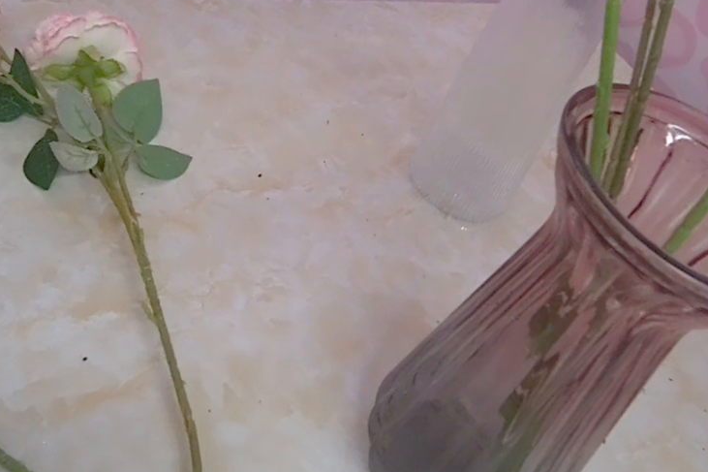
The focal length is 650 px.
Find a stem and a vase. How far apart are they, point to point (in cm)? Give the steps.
Stem: at (112, 171), depth ≈ 40.3 cm
Vase: at (500, 405), depth ≈ 27.2 cm
Gap across the image ≈ 23.0 cm
Depth gap = 40.3 − 27.2 = 13.1 cm
Straight-line distance = √(gap across the image² + depth gap²) = √(23.0² + 13.1²) = 26.5 cm
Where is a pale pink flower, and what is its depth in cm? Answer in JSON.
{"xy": [80, 49], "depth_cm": 43.6}
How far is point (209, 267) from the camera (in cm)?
40.6
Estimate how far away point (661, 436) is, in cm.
42.5
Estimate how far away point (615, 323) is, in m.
0.221
